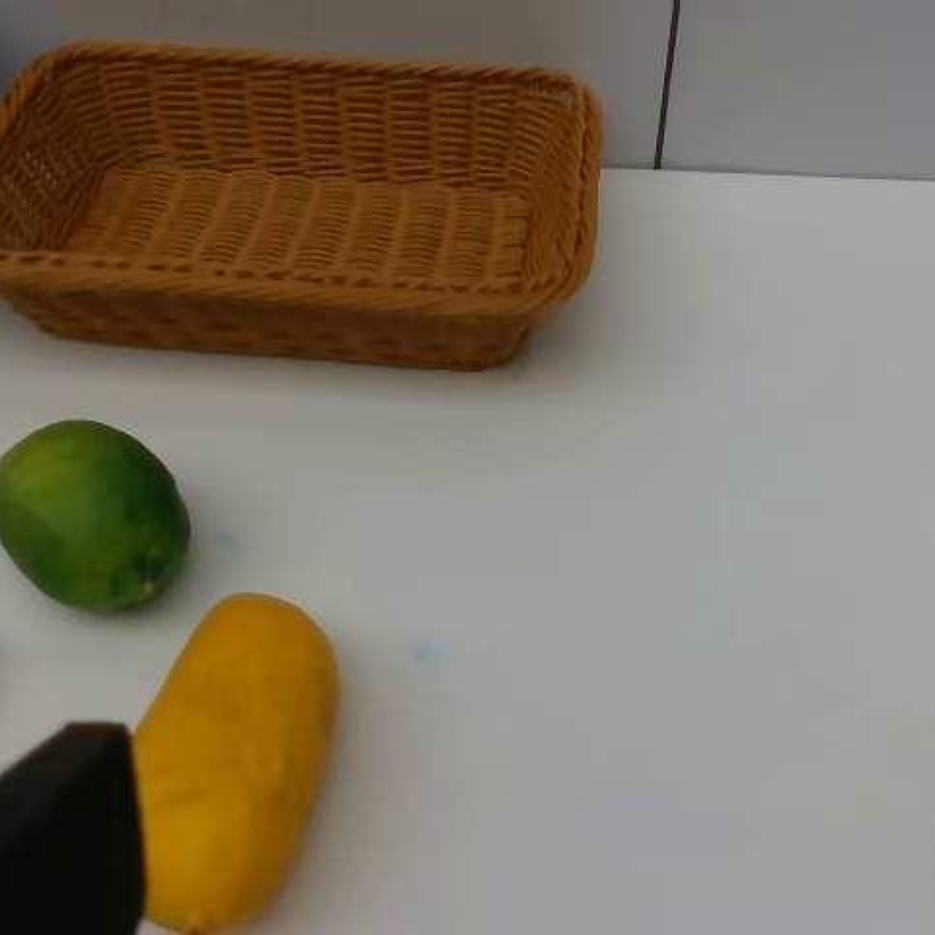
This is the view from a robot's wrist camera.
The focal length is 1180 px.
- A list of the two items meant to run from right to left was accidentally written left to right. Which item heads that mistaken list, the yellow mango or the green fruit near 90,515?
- The green fruit
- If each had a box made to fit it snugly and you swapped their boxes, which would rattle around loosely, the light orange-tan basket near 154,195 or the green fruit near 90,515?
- The green fruit
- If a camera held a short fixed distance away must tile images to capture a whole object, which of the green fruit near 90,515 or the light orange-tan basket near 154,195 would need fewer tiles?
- The green fruit
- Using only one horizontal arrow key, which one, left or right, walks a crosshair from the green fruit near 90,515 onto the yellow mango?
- Right
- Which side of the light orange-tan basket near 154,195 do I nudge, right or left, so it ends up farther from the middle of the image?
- Right
